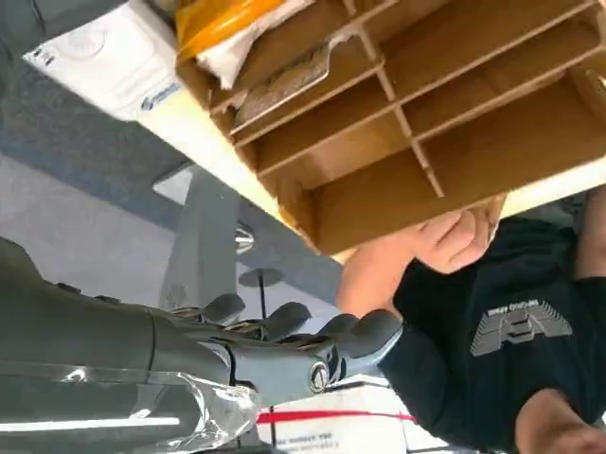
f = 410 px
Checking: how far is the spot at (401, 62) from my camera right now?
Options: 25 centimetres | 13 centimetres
25 centimetres
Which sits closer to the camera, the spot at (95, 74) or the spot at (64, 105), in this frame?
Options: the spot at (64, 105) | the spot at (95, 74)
the spot at (95, 74)
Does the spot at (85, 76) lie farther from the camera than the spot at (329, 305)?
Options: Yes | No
No
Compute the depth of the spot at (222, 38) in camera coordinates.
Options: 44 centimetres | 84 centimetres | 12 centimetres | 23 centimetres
23 centimetres
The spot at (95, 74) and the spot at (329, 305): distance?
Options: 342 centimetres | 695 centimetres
342 centimetres
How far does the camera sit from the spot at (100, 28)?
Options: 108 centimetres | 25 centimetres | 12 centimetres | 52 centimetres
25 centimetres
